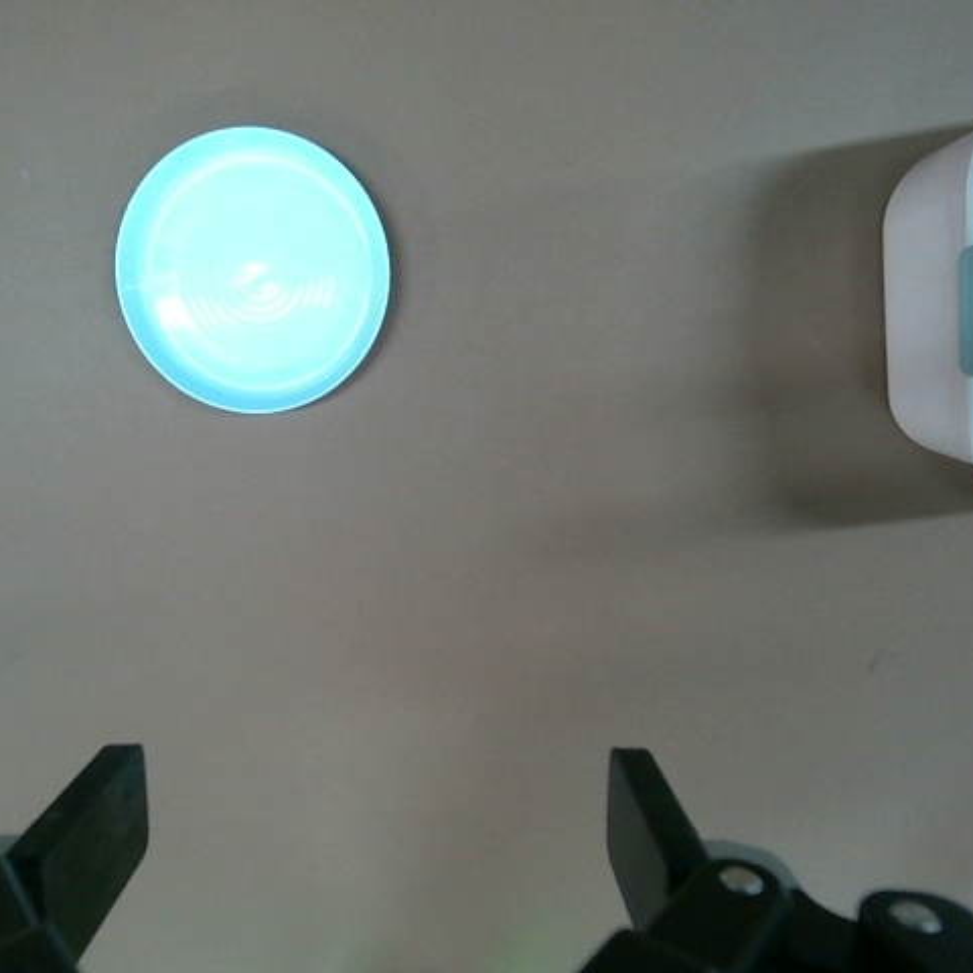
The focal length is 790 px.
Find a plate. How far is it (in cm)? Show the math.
Pixel: (250, 262)
Opposite edges: (253, 128), (253, 412)
Size in the image = 412 - 128 = 284 px
True size ~ 18.5 cm
Depth = focal length * true size / size in the image = 790 * 18.5 / 284 = 51.5 cm
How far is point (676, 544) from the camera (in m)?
0.566
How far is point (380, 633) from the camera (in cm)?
58.6
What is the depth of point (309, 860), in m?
0.624
